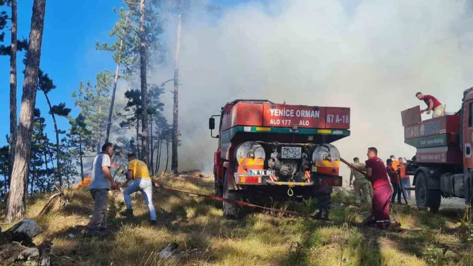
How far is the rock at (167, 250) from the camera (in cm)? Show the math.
Opposite edges: (159, 258), (177, 243)
Physical span ≈ 32.1 cm
Span in the image = √((177 − 159)² + (258 − 243)²) = 23 px
Focal length ≈ 350 px
Distance = focal length × physical span ÷ span in the image = 350 × 32.1 ÷ 23 = 488.5 cm
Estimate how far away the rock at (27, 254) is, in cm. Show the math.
Opposite edges: (19, 254), (39, 254)
Physical span ≈ 22.3 cm
Span in the image = 39 − 19 = 20 px
Distance = focal length × physical span ÷ span in the image = 350 × 22.3 ÷ 20 = 390.2 cm
